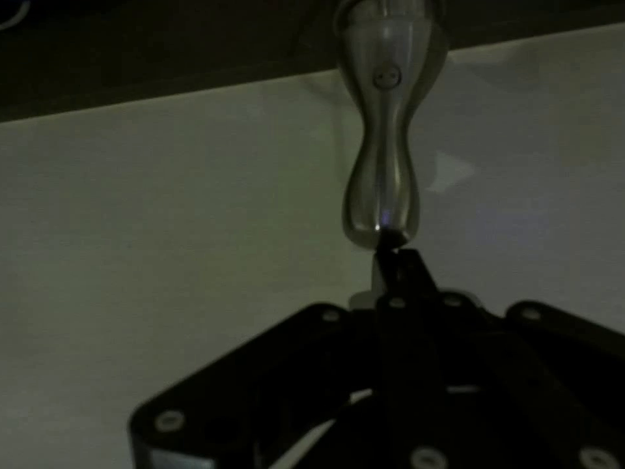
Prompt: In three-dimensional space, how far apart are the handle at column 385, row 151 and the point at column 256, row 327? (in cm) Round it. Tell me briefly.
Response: About 17cm.

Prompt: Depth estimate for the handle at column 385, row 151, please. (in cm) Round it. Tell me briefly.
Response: It's 18cm away.

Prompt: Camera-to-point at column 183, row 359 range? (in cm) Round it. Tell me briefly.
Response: Somewhere near 31cm.

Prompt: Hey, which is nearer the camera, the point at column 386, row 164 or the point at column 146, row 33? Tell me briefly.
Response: That's the point at column 386, row 164.

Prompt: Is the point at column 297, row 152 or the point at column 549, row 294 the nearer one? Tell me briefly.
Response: I'd say the point at column 549, row 294.

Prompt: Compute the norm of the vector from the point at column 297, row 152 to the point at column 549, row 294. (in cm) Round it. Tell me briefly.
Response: About 18cm, straight-line.

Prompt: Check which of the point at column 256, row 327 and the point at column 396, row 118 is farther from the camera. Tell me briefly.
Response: The point at column 256, row 327 is further.

